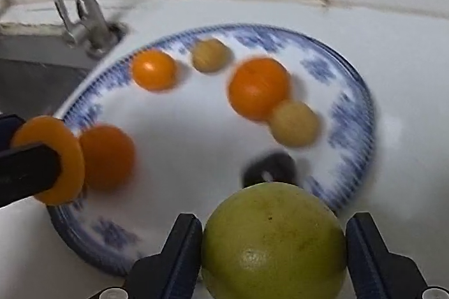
**Question:** Would a student be correct in claiming the camera is closer to the big yellow-green round fruit located at (273,261) than to the tap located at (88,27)?
**Answer:** Yes

**Question:** If you convert top-origin pixel y to y-up coordinates using y' = height - y, which has the smaller y', the big yellow-green round fruit located at (273,261) or the tap?
**Answer:** The big yellow-green round fruit

**Question:** Which horizontal direction in the image must a gripper holding the tap go to deliver it to the small pale yellow fruit located at (294,125), left or right?
**Answer:** Right

**Question:** Should the camera swing left or right to bring the tap toward the centre of the view?
**Answer:** Left

